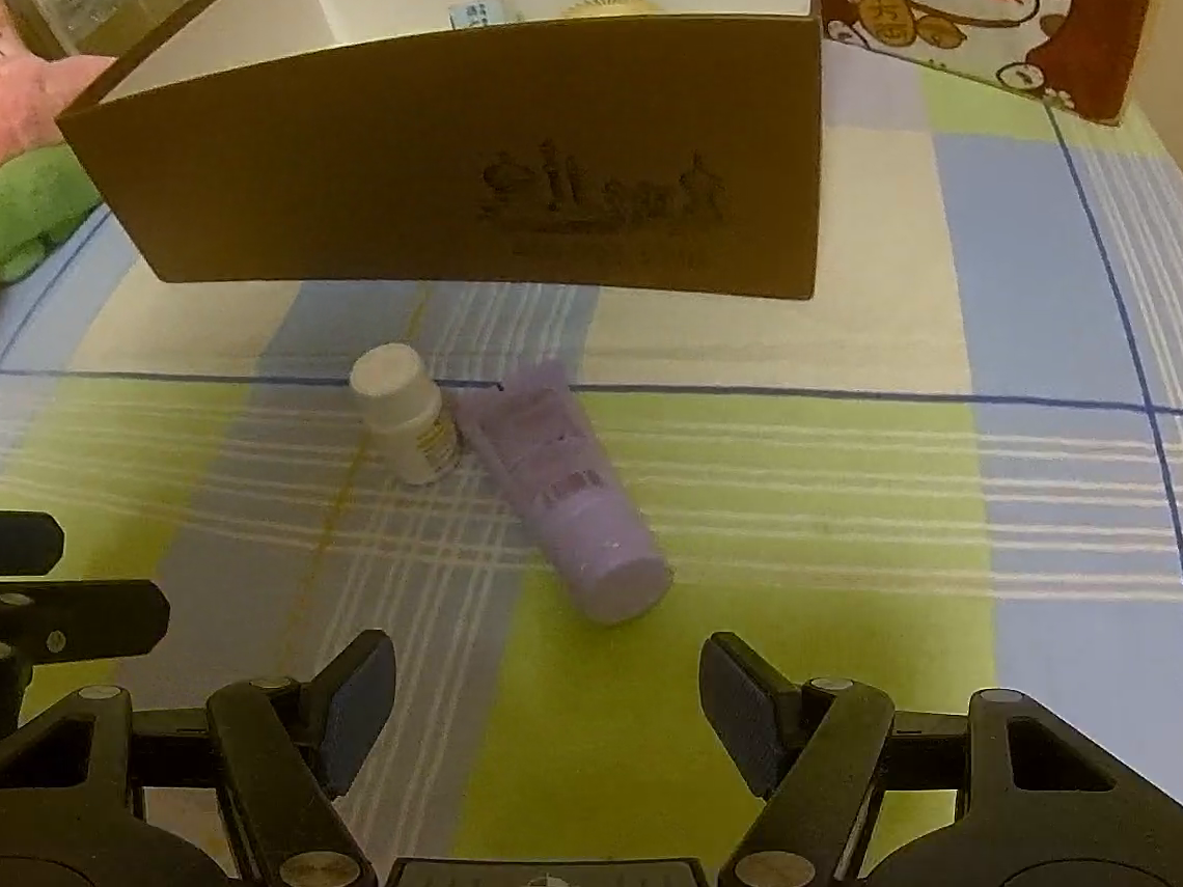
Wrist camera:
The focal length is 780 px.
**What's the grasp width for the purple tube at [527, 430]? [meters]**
approx. 0.031m

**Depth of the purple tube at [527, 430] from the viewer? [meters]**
approx. 0.259m

